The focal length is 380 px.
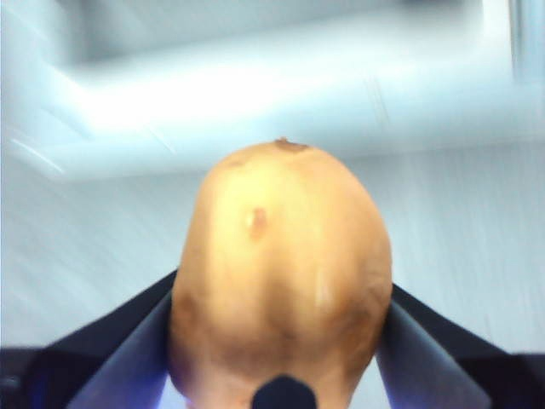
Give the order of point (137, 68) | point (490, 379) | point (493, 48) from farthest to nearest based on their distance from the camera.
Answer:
point (137, 68), point (493, 48), point (490, 379)

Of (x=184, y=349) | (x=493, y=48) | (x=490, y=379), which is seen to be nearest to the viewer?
(x=490, y=379)

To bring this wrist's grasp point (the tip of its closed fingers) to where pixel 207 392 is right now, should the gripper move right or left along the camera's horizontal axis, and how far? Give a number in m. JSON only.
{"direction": "left", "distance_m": 0.017}

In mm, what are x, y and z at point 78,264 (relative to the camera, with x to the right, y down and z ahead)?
(-147, 45, 283)

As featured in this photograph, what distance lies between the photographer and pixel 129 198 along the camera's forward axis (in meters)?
0.270

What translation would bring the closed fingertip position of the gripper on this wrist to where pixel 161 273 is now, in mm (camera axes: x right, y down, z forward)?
(-83, 24, 138)

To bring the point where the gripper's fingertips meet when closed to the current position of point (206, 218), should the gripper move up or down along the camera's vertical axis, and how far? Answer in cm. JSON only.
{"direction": "up", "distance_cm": 2.2}

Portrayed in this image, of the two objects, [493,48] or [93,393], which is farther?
[493,48]

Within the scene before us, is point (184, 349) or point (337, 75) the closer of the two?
point (184, 349)

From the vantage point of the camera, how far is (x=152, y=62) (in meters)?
0.254

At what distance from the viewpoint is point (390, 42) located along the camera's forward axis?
0.228 m

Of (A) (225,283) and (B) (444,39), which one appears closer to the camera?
(A) (225,283)

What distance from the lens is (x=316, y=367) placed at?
89 millimetres

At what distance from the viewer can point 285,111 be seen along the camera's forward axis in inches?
9.63

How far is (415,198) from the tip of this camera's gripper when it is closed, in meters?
0.136

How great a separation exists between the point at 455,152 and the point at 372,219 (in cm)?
15.7

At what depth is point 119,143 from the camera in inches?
10.45

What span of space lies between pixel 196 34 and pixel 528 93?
0.202 meters

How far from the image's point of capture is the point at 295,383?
69 millimetres

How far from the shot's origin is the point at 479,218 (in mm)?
232

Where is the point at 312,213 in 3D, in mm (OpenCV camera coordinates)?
(8, 2, 88)

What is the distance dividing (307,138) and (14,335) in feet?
0.900

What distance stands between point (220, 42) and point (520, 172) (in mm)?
199

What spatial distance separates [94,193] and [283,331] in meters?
0.234

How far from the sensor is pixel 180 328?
0.319 feet

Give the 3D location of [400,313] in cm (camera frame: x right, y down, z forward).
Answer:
(3.3, 3.0, 10.6)
